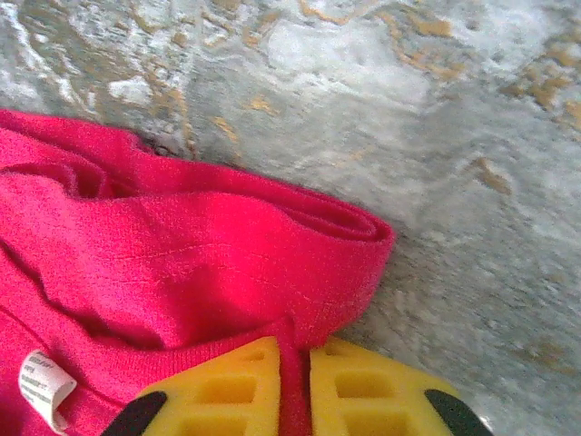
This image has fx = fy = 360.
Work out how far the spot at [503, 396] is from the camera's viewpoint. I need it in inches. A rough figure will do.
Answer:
The camera is 3 in from the spot at [503, 396].
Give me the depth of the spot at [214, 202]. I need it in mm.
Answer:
Looks like 84 mm.
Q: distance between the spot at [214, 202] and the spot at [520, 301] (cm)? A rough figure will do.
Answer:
Around 7 cm.
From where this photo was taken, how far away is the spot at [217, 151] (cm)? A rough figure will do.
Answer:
It's 9 cm away.
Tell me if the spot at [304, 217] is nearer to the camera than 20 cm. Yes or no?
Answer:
Yes.
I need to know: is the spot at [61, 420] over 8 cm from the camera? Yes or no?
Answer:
Yes.
